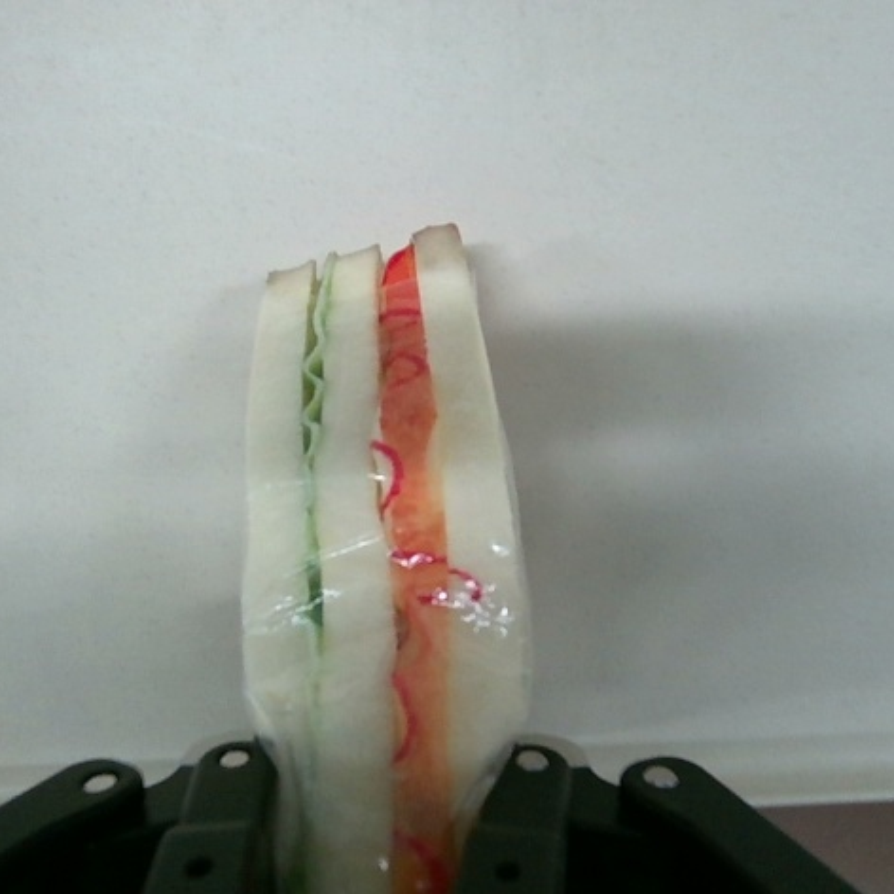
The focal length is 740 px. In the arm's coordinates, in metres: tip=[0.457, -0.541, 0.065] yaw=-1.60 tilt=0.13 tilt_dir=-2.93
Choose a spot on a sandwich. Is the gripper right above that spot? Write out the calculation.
Sandwich: pixel (381, 625)
Where the gripper would land: (404, 586)
Error right in the image ≈ 0.000 m
Error up in the image ≈ 0.041 m (measured parallel to the ground, though from here the point appears below the landing spot)
Image right, in the arm's axes = (cos(yaw), sin(yaw)) = (cos(-1.60), sin(-1.60)) = (-0.029, -1.000)
Image up, in the arm's axes = (-sin(yaw), cos(yaw)) = (1.000, -0.029)
Move = error right · image right + error up · image up = 0.000 · (-0.029, -1.000) + 0.041 · (1.000, -0.029) = (0.041, -0.001) m
Goal = tip + move = (0.457, -0.541) + (0.041, -0.001) = (0.498, -0.542) m
Length of the move = √(0.041² + (-0.001)²) = 0.041 m
Lined up (within 0.02 m)? 0.041 ≥ 0.02, so no
